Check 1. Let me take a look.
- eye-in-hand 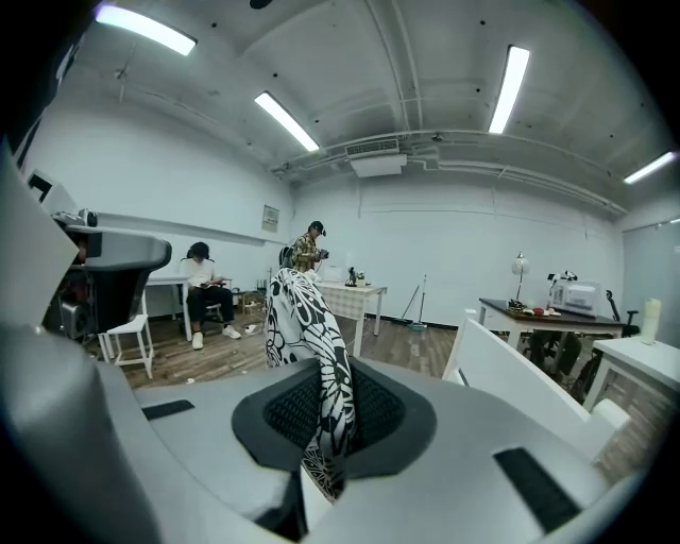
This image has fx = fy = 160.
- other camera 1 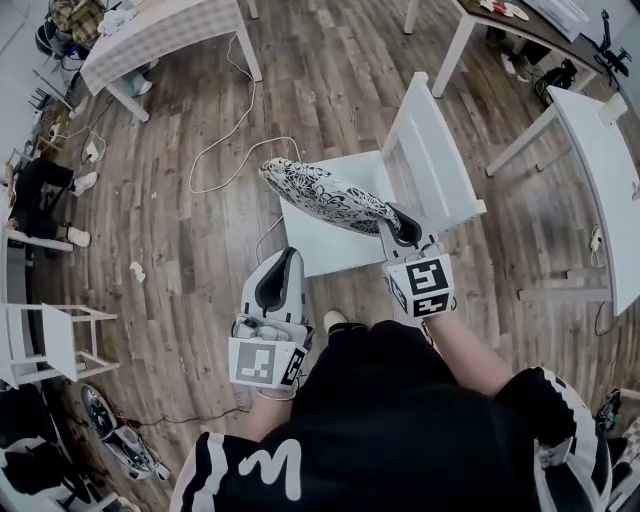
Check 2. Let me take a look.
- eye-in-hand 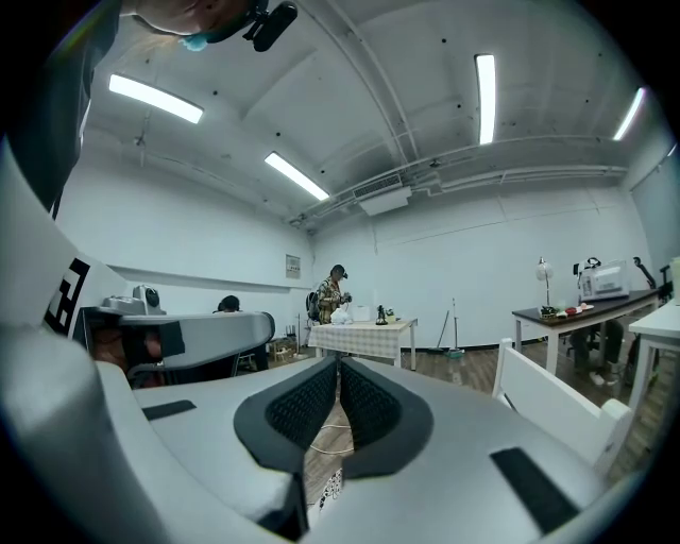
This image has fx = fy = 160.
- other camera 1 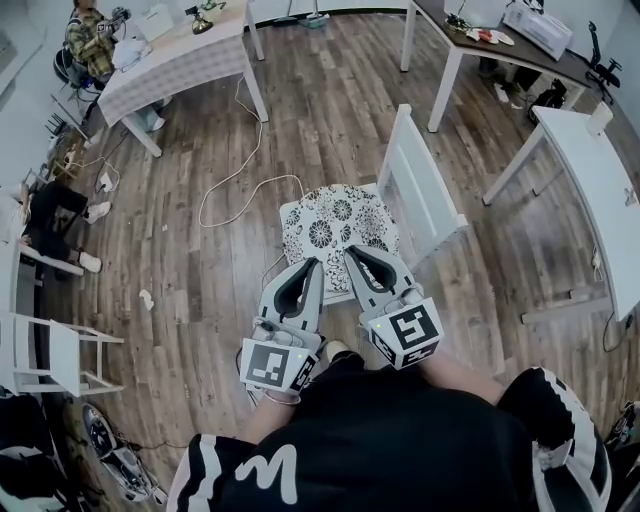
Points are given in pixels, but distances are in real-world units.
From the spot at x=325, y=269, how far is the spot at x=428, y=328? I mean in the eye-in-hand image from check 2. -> approx 2.76 m
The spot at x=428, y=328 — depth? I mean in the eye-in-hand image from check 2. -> It's roughly 2.64 m from the lens.
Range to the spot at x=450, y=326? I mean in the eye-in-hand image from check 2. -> Depth: 2.43 m.
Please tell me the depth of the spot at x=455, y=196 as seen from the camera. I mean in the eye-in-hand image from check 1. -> It's roughly 2.40 m from the lens.
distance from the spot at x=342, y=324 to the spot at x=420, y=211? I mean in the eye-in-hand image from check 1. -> Straight line: 2.54 m.
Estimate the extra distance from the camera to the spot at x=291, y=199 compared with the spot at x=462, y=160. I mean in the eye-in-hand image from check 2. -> Around 1.33 m, I think.
